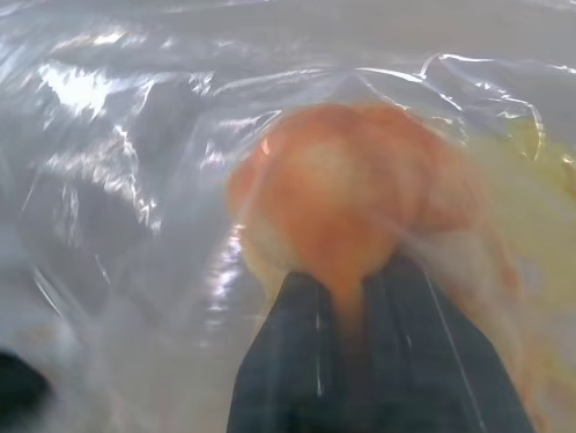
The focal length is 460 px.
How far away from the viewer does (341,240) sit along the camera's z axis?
0.246 feet

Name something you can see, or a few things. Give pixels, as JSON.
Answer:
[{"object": "snack", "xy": [346, 207]}]

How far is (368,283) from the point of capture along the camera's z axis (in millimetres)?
69

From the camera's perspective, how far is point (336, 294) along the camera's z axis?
68mm

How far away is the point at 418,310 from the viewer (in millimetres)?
64

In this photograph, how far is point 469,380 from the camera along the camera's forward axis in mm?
61

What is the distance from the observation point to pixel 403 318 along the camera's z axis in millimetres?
63
